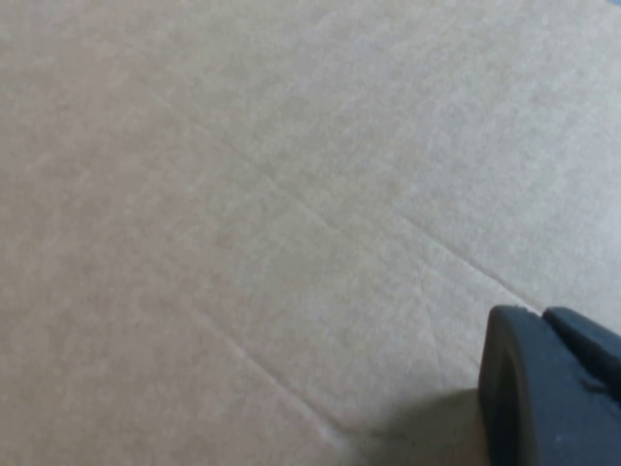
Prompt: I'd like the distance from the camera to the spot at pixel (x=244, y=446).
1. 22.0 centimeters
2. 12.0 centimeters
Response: 2

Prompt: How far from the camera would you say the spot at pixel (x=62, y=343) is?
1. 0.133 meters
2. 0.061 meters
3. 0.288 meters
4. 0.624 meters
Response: 1

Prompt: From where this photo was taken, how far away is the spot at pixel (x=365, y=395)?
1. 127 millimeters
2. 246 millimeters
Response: 1

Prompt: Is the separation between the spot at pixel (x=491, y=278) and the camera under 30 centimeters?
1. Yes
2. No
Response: 1

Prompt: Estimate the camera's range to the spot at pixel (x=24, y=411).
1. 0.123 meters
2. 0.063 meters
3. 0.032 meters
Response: 1

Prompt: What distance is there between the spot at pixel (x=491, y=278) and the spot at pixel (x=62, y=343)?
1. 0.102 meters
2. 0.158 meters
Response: 1

